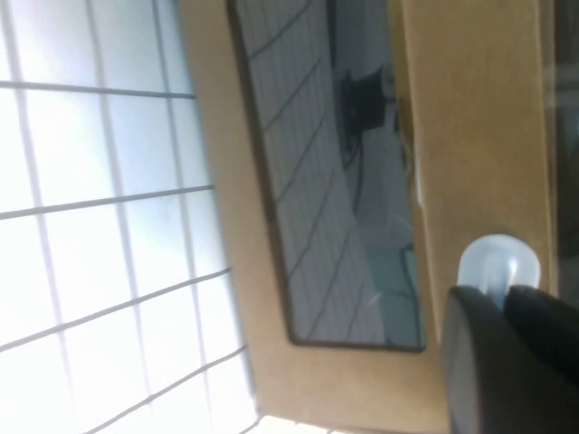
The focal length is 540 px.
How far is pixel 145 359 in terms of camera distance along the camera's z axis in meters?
0.268

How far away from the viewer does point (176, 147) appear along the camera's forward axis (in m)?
0.291

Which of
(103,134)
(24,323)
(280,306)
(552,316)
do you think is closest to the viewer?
(552,316)

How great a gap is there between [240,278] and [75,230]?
0.105 m

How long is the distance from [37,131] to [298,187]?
122mm

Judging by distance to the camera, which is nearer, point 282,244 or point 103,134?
point 103,134

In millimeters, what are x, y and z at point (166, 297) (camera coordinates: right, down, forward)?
(-60, 38, 281)

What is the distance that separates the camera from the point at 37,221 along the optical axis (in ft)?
0.731

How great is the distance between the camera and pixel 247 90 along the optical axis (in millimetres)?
282

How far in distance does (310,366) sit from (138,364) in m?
0.090

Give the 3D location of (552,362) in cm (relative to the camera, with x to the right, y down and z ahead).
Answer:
(3.7, 1.9, 7.6)

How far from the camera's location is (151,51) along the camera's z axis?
27.8 centimetres

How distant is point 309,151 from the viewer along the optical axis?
0.879 ft

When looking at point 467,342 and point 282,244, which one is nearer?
point 467,342

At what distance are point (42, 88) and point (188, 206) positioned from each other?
0.097 metres

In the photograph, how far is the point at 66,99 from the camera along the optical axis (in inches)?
9.29

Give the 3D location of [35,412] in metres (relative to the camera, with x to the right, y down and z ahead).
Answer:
(-0.098, 0.075, 0.219)

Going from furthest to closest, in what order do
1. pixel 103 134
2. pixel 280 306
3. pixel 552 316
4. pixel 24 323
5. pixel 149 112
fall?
pixel 280 306 > pixel 149 112 > pixel 103 134 > pixel 24 323 > pixel 552 316

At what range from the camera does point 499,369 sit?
7.1cm

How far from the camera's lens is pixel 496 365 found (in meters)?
0.072

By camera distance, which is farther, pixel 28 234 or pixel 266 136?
pixel 266 136

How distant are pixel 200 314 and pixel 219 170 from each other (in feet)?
0.264

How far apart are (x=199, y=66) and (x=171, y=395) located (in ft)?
0.568
